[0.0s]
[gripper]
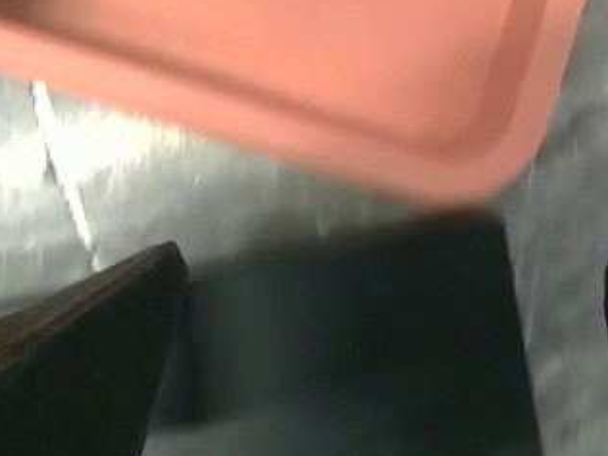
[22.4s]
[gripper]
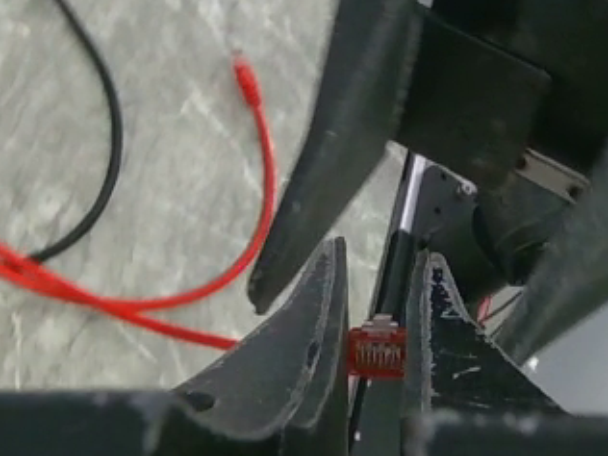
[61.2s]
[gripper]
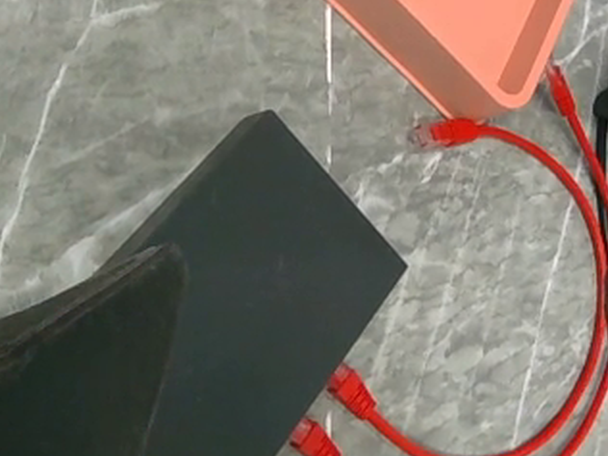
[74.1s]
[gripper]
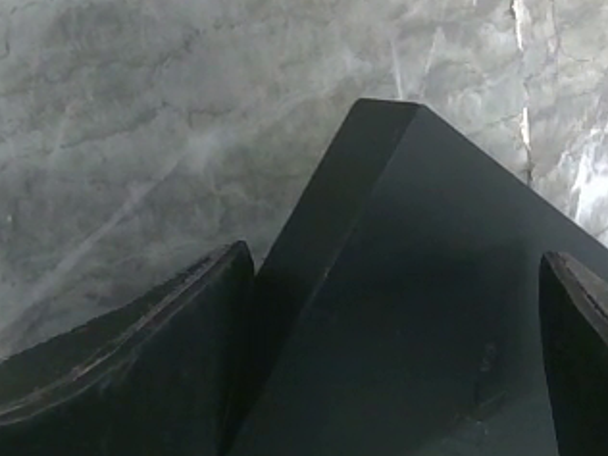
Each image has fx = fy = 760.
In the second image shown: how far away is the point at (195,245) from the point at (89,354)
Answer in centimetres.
Approx. 9.5 centimetres.
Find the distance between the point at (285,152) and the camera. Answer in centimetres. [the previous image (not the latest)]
Approx. 32.2 centimetres.
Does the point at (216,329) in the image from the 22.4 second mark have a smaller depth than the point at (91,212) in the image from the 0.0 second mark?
No.
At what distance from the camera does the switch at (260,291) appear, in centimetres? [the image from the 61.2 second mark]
Approx. 31.5 centimetres.
